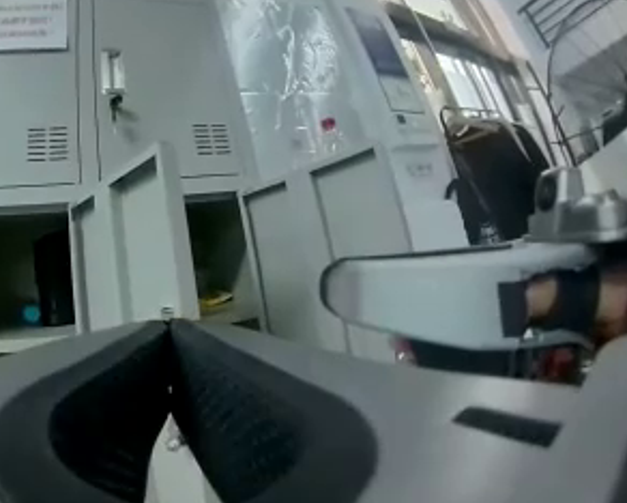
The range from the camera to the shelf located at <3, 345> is 31.4 cm.
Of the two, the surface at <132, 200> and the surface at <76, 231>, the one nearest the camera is the surface at <132, 200>.
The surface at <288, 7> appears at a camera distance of 82.7 cm.
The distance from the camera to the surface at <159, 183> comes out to 25.9 cm.
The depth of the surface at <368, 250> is 47.0 cm.
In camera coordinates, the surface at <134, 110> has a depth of 45.3 cm.
